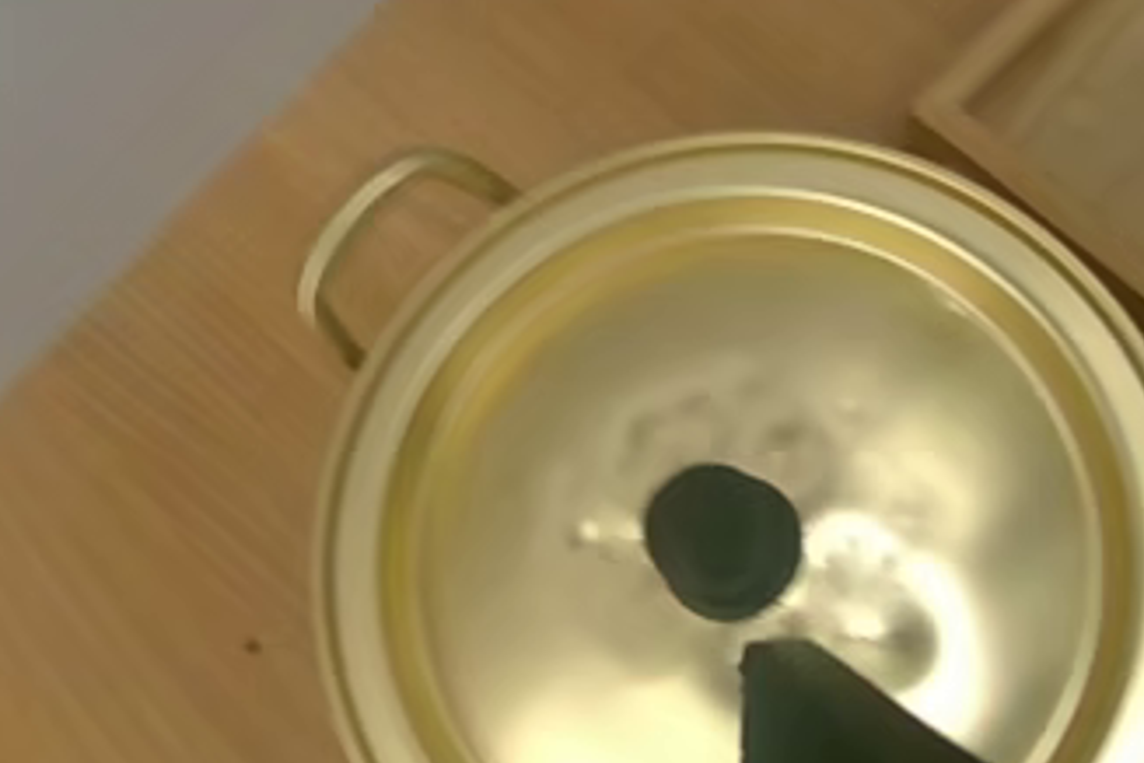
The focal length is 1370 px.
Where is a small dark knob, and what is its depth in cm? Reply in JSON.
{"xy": [722, 533], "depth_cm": 23.5}
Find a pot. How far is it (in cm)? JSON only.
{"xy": [823, 323], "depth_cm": 26.8}
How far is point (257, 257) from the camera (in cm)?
39.2
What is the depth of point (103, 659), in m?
0.375
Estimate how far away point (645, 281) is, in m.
0.283
